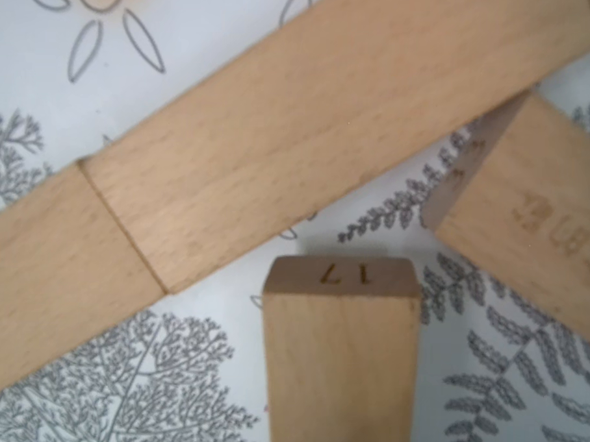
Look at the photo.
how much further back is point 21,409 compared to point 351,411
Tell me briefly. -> Depth difference is 3.1 centimetres.
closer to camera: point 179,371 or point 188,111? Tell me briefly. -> Point 188,111 is closer to the camera.
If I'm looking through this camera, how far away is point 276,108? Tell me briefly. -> I'd estimate 6.6 centimetres.
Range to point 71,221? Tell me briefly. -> 7.4 centimetres from the camera.
